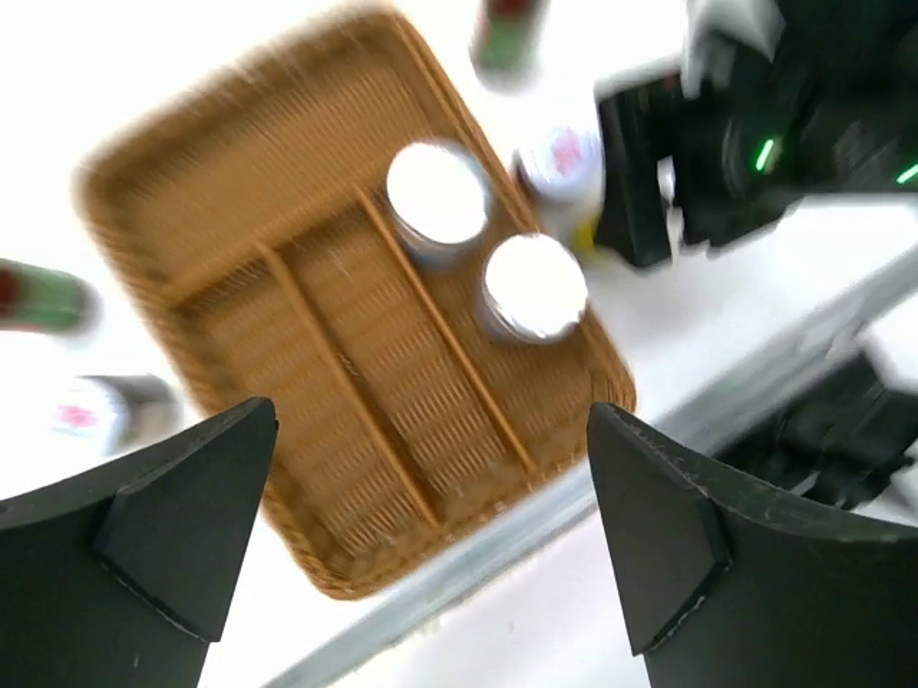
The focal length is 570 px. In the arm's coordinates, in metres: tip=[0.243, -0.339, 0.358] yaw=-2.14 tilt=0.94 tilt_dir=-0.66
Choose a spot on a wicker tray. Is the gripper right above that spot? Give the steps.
Wicker tray: pixel (237, 215)
Where the gripper would land: (397, 388)
Offset right in the image ≈ -0.138 m
Offset up in the image ≈ 0.148 m
Image right, in the arm's axes = (cos(yaw), sin(yaw)) = (cos(-2.14), sin(-2.14)) = (-0.539, -0.842)
Image up, in the arm's axes = (-sin(yaw), cos(yaw)) = (0.842, -0.539)
Move = offset right * image right + offset up * image up = -0.138 * (-0.539, -0.842) + 0.148 * (0.842, -0.539) = (0.199, 0.036) m
Target = tip + move = (0.243, -0.339) + (0.199, 0.036) = (0.442, -0.303) m
Distance to move = sqrt(0.199^2 + 0.036^2) = 0.202 m
Lined up (within 0.02 m)? 0.202 >= 0.02, so no
